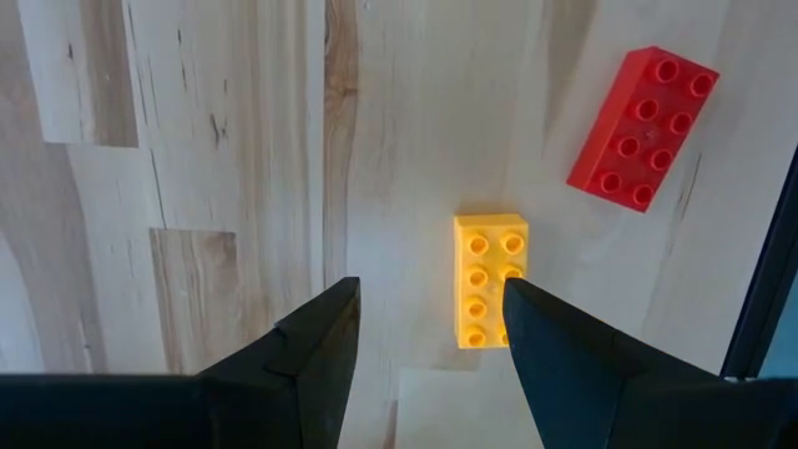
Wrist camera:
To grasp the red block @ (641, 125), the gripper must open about 3.7cm.
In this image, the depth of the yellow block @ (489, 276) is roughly 18.7cm.
